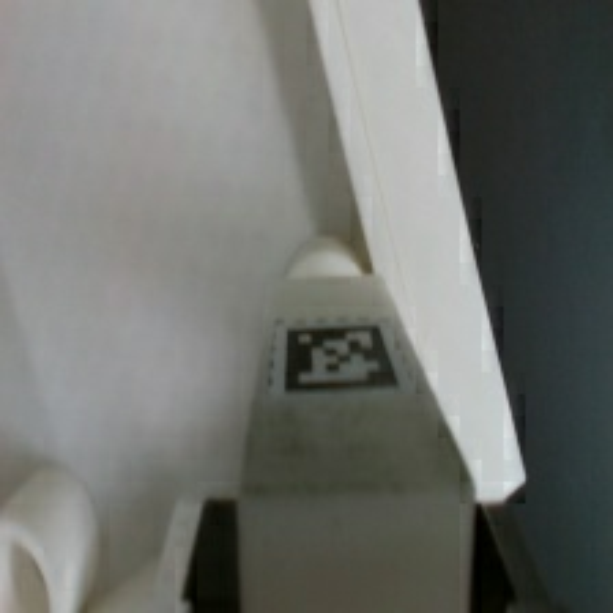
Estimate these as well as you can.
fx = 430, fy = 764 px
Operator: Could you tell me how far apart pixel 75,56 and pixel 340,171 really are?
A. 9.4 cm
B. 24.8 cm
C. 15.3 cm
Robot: A.
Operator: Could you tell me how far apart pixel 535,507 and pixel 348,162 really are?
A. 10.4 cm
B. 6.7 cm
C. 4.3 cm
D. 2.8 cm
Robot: A.
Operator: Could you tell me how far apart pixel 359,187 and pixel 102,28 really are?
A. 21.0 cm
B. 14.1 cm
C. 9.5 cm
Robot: C.
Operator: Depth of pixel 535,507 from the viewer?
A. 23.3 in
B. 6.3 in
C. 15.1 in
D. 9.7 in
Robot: B.
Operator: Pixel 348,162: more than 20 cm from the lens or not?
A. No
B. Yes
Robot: A.
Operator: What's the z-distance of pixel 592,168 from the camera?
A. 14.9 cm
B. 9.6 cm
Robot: A.
